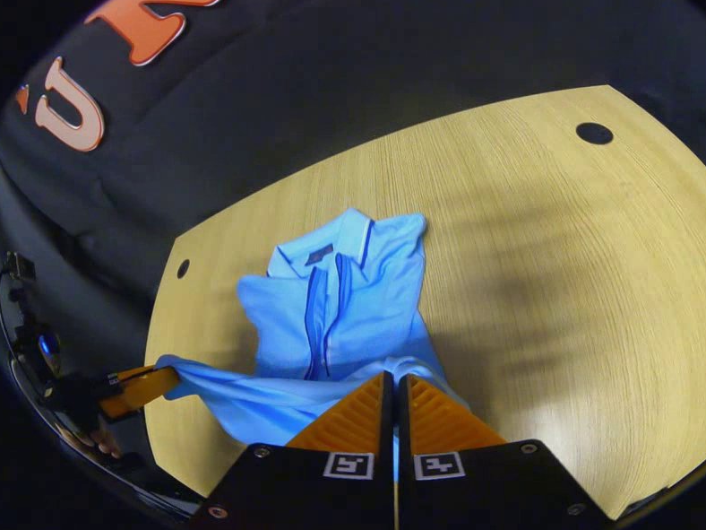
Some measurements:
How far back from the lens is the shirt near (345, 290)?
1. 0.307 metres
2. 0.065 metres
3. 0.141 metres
1. 0.307 metres
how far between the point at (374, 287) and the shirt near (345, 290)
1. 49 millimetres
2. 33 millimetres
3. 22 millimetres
2. 33 millimetres
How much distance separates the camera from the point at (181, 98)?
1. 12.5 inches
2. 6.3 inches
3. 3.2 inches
1. 12.5 inches
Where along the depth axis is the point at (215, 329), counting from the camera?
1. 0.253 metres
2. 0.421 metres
2. 0.421 metres
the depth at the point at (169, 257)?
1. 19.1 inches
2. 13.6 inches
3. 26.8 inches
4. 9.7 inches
3. 26.8 inches
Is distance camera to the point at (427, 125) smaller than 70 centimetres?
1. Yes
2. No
1. Yes
